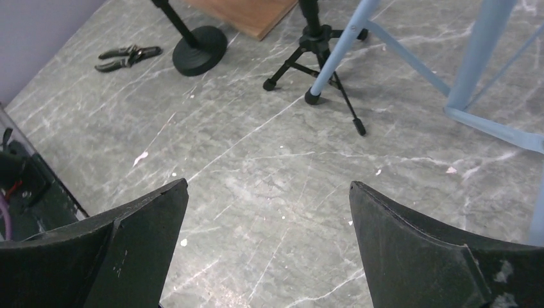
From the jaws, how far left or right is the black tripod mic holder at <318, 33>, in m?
About 0.052 m to the right, I think.
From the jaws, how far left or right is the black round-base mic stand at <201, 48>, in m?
About 0.132 m to the left, I think.
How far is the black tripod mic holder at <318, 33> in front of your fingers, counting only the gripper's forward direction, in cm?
Something like 22.2 cm.
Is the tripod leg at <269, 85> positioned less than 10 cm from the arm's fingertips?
no
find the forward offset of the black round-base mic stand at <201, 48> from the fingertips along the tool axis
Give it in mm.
383 mm along the approach axis.
